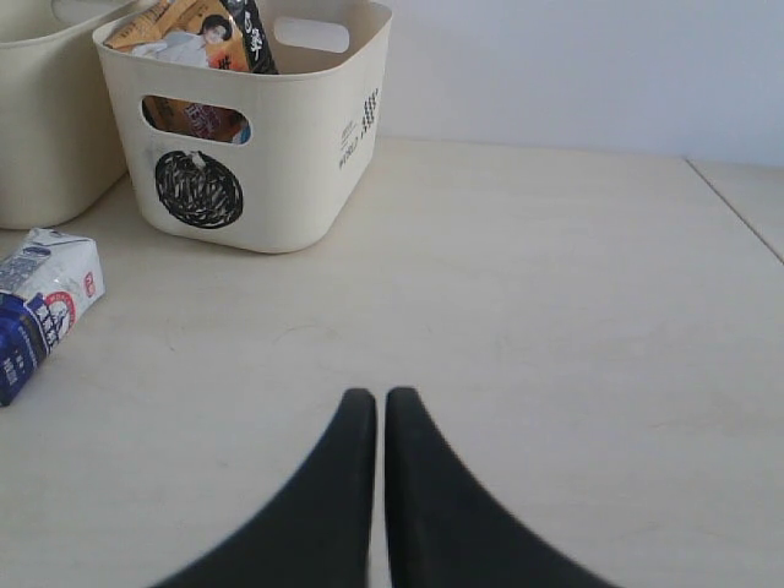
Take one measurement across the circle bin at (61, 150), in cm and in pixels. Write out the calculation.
Actual size ≈ 14.3 cm
Opposite edges: (68, 25), (68, 219)
Size in pixels = 219 - 25 = 194 px
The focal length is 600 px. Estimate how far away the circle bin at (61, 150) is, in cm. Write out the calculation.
Distance = focal length * actual size / size in pixels = 600 * 14.3 / 194 = 44.2 cm
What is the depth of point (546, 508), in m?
0.304
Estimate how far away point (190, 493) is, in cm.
29.6
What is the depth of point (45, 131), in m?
0.426
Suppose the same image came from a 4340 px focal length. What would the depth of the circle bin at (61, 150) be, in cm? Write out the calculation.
Distance = focal length * actual size / size in pixels = 4340 * 14.3 / 194 = 319.9 cm
